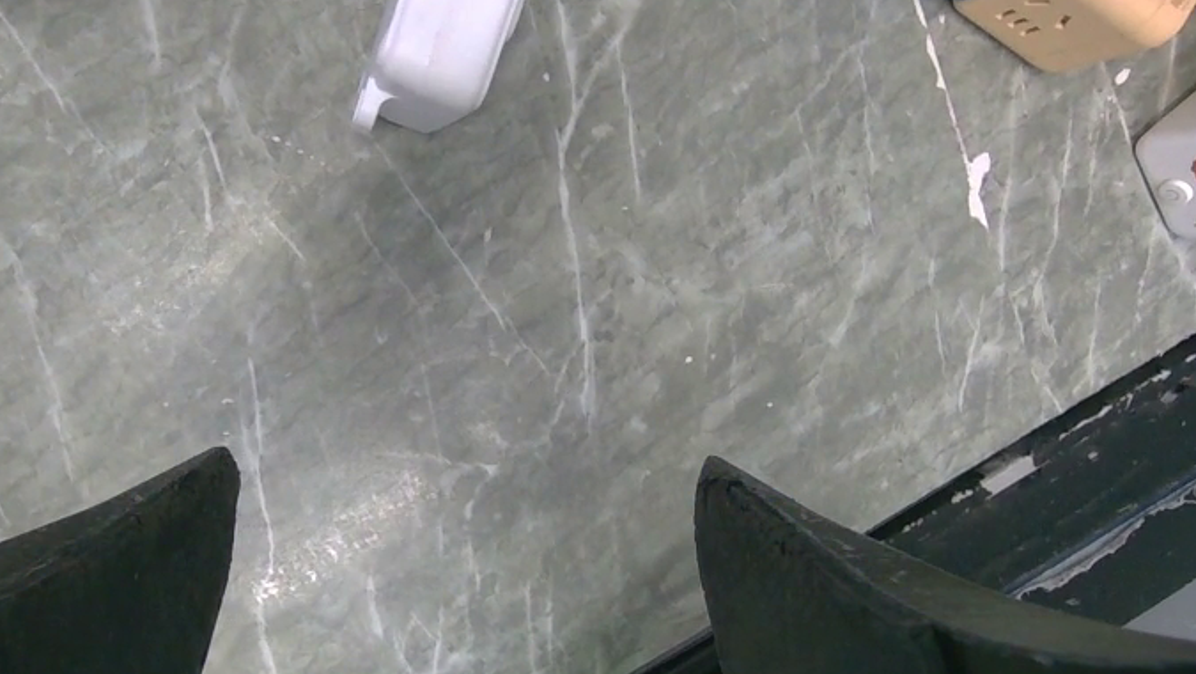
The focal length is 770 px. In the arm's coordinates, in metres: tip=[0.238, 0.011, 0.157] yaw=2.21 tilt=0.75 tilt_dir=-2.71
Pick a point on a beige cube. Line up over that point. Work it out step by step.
Beige cube: pixel (1097, 6)
Spot straight below the gripper: (409, 364)
Gap right in the picture: about 0.243 m
Gap up in the picture: about 0.133 m
Picture right, in the arm's axes = (cos(yaw), sin(yaw)) = (cos(2.21), sin(2.21)) = (-0.597, 0.803)
Picture up, in the arm's axes = (-sin(yaw), cos(yaw)) = (-0.803, -0.597)
Move = gap right * picture right + gap up * picture up = 0.243 * (-0.597, 0.803) + 0.133 * (-0.803, -0.597) = (-0.252, 0.116) m
Target = tip + move = (0.238, 0.011) + (-0.252, 0.116) = (-0.014, 0.127) m
Length of the move = sqrt((-0.252)^2 + 0.116^2) = 0.277 m
Already lined up (within 0.02 m)? 0.277 >= 0.02, so no
